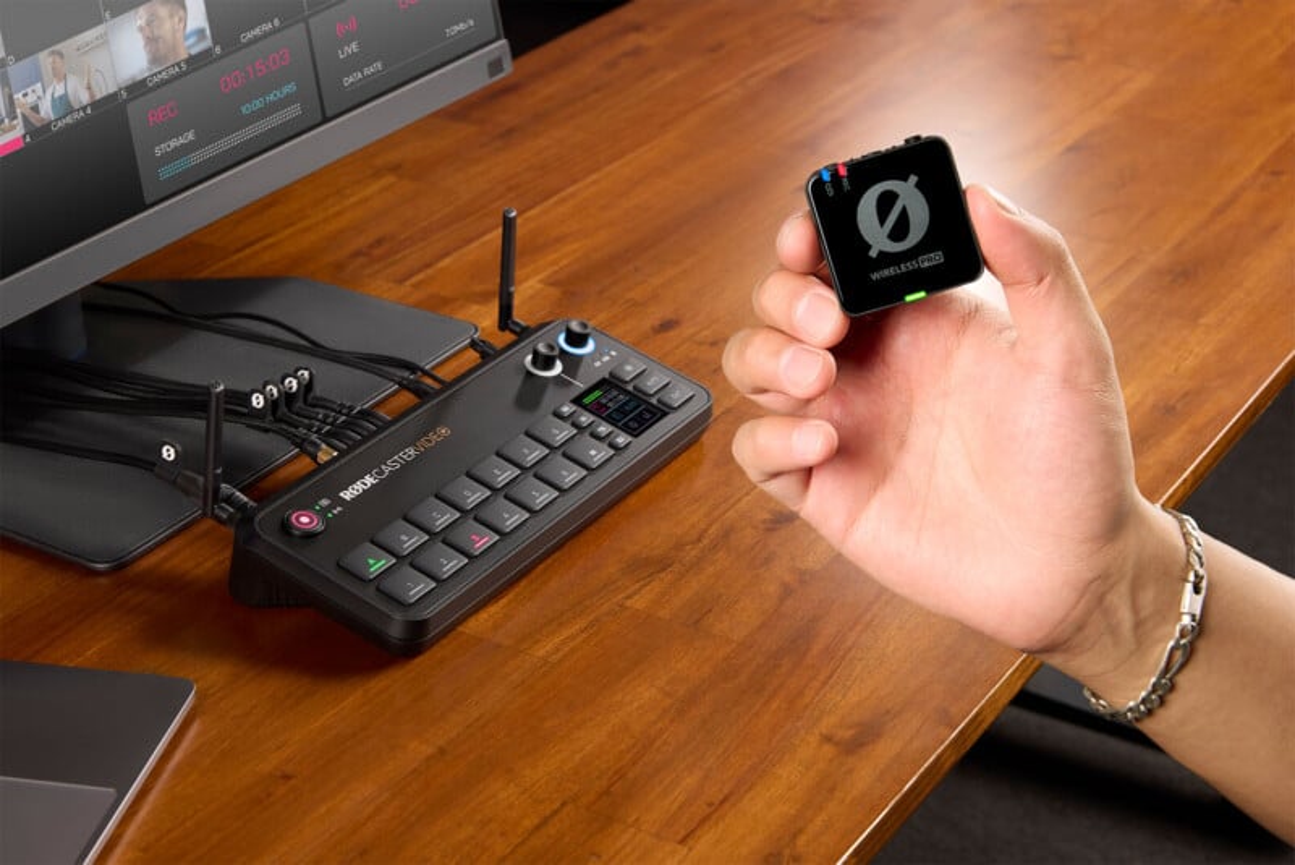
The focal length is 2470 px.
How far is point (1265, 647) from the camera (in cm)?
75.5
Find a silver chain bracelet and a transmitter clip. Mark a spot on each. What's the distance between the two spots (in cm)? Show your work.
Silver chain bracelet: at (1180, 634), depth ≈ 74.7 cm
Transmitter clip: at (894, 225), depth ≈ 69.9 cm
Offset across the image ≈ 15.0 cm
Depth offset = 74.7 - 69.9 = 4.8 cm
Distance = sqrt(offset across the image^2 + depth offset^2) = sqrt(15.0^2 + 4.8^2) = 15.7 cm
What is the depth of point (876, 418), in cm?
75.4
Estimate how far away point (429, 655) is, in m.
0.736
